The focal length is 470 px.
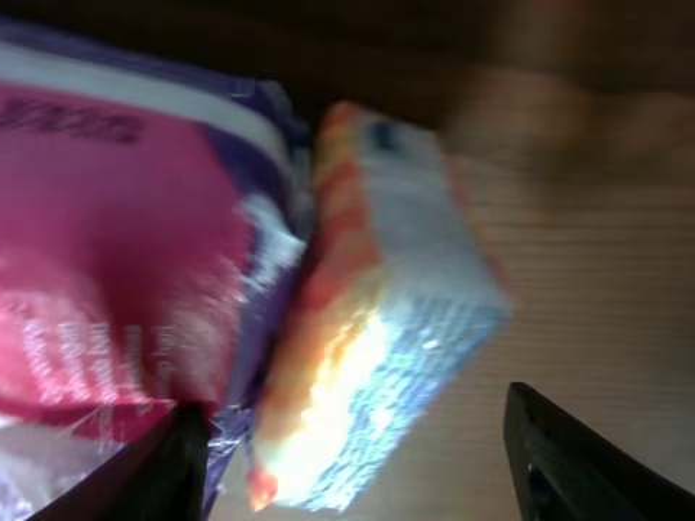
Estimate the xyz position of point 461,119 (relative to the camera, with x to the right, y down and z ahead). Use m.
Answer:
(0.024, -0.030, 0.100)

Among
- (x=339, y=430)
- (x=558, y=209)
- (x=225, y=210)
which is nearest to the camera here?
(x=225, y=210)

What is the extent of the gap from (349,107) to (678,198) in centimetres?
8.4

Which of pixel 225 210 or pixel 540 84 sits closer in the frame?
pixel 225 210

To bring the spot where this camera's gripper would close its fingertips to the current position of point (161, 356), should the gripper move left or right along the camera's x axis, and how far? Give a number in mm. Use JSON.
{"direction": "left", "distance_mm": 26}

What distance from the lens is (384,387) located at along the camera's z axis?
0.077 metres

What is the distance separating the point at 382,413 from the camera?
0.270 feet

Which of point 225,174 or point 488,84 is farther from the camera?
point 488,84

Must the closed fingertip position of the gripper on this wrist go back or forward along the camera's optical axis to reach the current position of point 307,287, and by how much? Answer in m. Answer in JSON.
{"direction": "back", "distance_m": 0.026}

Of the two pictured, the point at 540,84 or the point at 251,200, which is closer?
the point at 251,200

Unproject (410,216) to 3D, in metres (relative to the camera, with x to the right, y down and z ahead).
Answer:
(0.010, -0.007, 0.074)

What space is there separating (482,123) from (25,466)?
10.7cm

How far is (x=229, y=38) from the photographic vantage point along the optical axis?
0.090 meters

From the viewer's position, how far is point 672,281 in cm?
12.9

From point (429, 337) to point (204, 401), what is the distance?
3.8 cm

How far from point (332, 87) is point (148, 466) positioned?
0.077 metres

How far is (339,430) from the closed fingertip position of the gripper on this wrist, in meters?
0.012

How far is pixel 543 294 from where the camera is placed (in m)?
0.132

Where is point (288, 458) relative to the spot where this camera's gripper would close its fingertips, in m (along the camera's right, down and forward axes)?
(-0.010, 0.003, -0.007)

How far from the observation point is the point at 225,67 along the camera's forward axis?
94 millimetres

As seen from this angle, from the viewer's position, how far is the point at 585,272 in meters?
0.127

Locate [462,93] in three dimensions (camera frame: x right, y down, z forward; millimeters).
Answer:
(24, -35, 97)

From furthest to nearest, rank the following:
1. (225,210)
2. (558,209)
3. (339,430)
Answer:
(558,209)
(339,430)
(225,210)

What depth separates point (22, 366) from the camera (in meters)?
0.064

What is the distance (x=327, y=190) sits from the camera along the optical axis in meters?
0.076

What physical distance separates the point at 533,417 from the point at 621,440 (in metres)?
0.135
